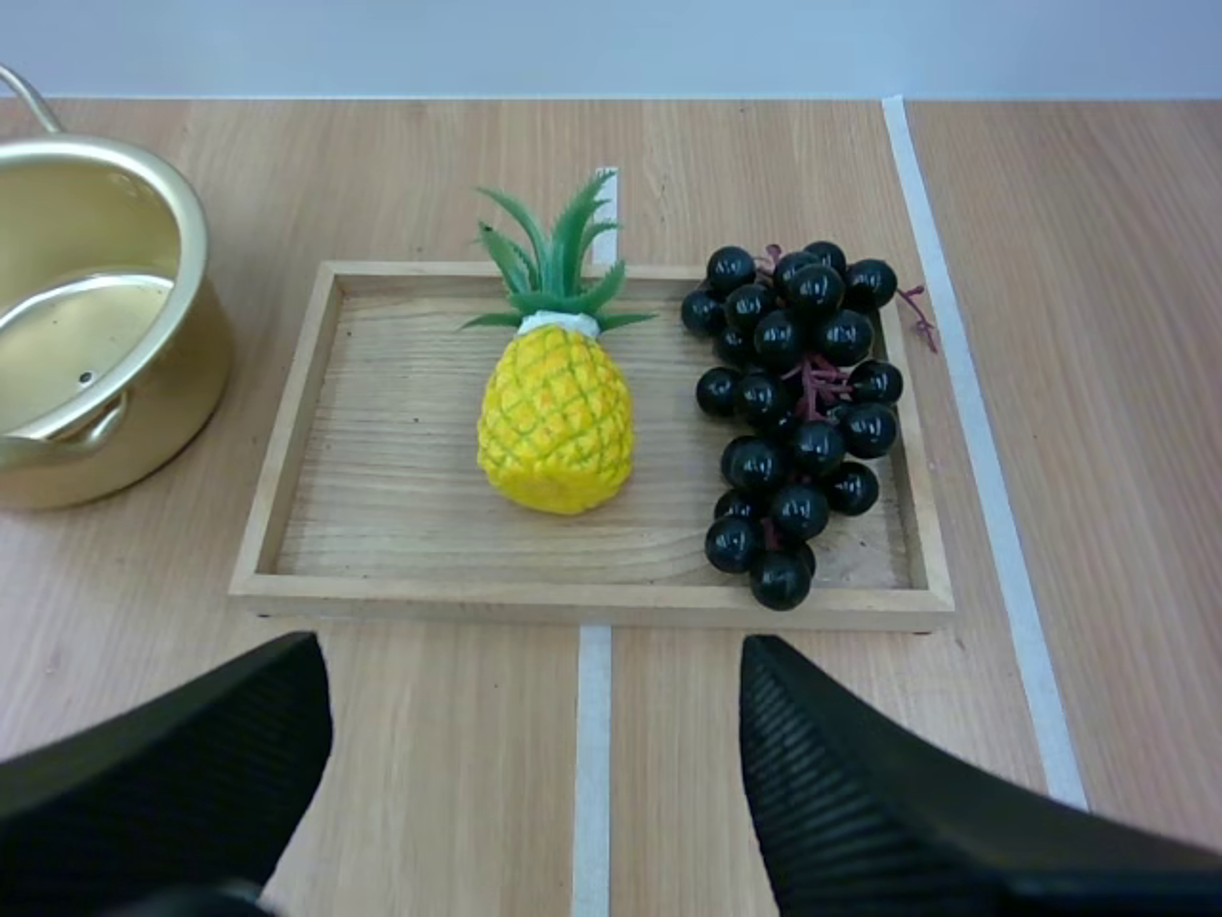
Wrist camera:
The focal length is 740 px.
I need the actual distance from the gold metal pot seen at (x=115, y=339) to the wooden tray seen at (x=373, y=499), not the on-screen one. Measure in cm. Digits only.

15.6

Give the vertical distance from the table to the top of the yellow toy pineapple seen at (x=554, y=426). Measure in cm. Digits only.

6.7

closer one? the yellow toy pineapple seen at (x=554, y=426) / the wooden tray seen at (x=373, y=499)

yellow toy pineapple

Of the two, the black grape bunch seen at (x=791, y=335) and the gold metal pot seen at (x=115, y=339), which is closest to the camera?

black grape bunch

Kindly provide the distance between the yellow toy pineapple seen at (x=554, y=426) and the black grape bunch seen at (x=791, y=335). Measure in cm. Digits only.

9.9

